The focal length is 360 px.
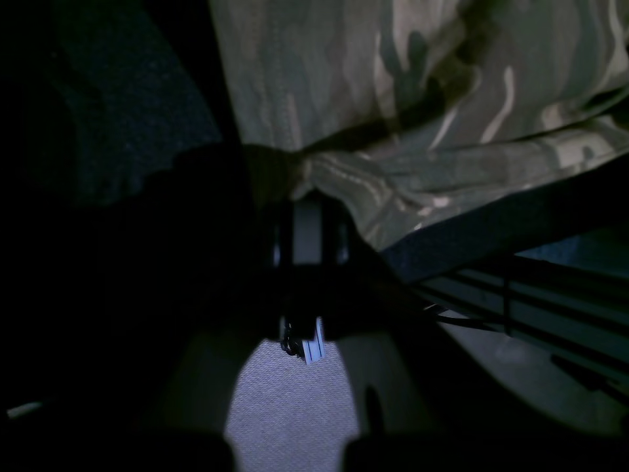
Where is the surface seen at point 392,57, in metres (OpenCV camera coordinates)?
(0.032, -0.075, 0.151)

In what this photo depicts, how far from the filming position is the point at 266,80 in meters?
0.141

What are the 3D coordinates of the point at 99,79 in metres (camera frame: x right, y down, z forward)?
(-0.076, -0.055, 0.123)

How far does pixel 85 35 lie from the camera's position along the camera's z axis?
4.71 inches

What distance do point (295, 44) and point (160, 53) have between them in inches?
2.02

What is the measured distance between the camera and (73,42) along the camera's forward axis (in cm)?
11.9

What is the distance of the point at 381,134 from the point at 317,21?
0.168ft

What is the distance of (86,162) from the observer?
0.126m

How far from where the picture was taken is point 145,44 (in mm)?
127

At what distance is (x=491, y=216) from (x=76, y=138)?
0.195 meters

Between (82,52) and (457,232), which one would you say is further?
(457,232)

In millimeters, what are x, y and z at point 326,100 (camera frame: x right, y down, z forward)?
(5, -55, 147)

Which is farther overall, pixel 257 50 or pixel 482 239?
pixel 482 239

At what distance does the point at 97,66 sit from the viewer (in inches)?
4.82

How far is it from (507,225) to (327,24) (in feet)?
0.459

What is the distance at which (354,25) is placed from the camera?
0.147 metres

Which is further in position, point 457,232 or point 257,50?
point 457,232

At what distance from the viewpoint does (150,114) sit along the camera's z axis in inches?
5.18

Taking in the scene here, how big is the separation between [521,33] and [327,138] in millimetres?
98

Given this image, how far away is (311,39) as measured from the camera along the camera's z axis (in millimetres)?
143

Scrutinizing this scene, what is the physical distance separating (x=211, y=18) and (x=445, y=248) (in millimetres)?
151
